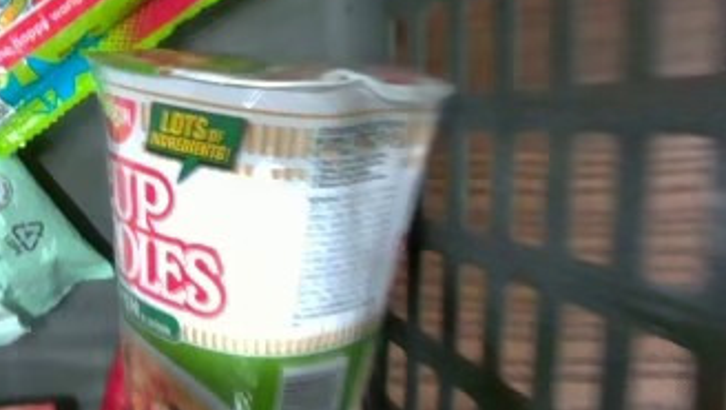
distance from camera to the surface at (237,116) ... 15.0 cm.
d_depth(the surface at (85,295), the surface at (569,103)) ... 8.0 cm.
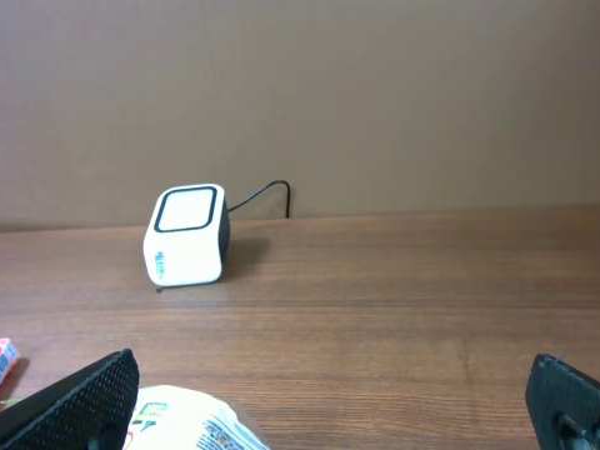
distance from camera to the surface at (294,70) ... 55.1 cm.
d_depth(the surface at (311,308), the surface at (569,369)) ... 35.1 cm.
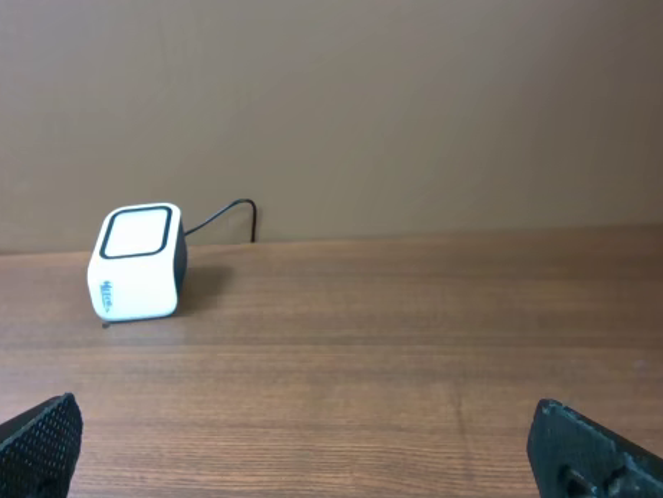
distance from camera to the surface at (525,202) ... 60.5 cm.
